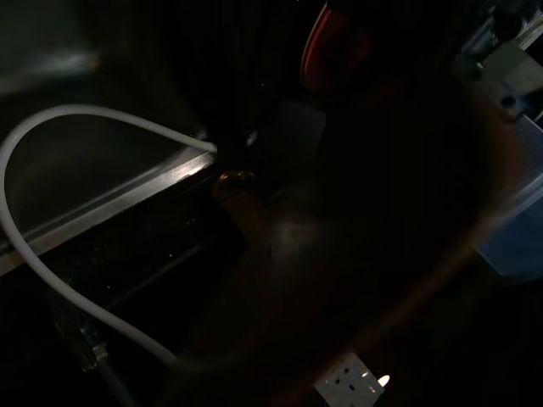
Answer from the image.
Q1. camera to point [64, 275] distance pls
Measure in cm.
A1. 41.2 centimetres

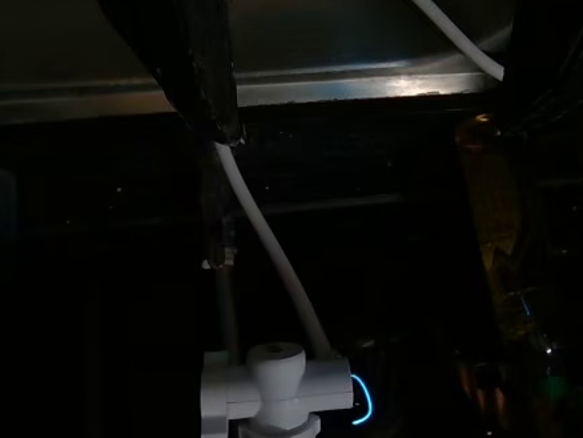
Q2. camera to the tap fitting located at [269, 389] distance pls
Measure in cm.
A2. 28.0 centimetres

